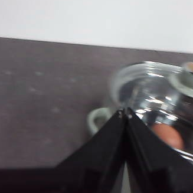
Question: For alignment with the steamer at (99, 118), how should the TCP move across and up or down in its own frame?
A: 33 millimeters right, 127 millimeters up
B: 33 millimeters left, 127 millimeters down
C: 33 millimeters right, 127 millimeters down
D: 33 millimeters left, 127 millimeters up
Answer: B

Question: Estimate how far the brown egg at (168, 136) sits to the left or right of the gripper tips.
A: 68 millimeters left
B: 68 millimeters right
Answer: B

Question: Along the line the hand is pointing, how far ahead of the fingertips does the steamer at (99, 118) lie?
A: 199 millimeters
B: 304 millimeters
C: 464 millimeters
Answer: A

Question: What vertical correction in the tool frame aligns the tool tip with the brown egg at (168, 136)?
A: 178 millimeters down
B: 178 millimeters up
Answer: A

